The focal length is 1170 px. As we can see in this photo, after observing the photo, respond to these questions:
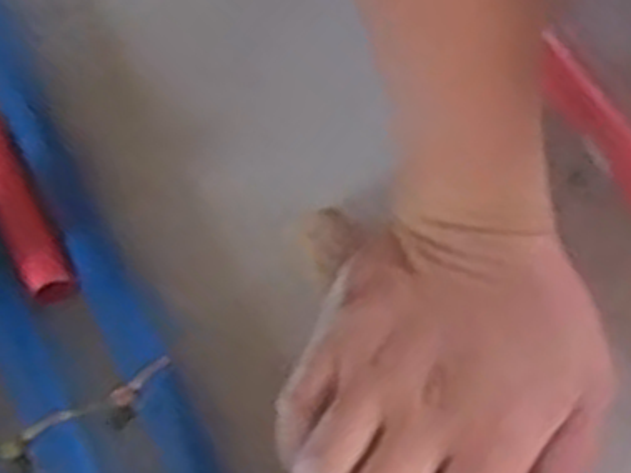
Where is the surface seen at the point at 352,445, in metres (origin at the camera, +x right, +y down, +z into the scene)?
(0.012, 0.072, 0.422)

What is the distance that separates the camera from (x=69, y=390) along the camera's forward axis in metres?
0.465

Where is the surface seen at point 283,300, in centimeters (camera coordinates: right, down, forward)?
(-1.3, 2.6, 49.5)

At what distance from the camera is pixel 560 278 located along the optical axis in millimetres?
454

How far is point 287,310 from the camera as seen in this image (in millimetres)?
492

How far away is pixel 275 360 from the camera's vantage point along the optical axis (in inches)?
18.79

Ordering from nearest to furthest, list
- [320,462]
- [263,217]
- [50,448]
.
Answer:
[320,462], [50,448], [263,217]

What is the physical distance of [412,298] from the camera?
1.458ft

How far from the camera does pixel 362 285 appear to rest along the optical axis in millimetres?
455

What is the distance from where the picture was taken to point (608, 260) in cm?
50.7

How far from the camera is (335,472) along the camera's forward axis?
0.419 m

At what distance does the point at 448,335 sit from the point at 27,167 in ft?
0.702

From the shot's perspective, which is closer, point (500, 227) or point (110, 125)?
point (500, 227)

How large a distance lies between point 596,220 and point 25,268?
0.243 metres

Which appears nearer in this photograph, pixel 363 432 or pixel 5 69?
pixel 363 432

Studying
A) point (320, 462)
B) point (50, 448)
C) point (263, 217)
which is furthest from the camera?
point (263, 217)

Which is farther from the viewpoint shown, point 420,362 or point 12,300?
point 12,300

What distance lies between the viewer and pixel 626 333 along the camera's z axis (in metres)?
0.492

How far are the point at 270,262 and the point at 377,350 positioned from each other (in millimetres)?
93

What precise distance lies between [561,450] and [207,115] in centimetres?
23.3

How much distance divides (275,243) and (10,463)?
0.147 m

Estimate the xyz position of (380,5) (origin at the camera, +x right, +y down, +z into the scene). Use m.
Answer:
(0.021, -0.076, 0.383)

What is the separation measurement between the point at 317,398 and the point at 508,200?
0.103 meters
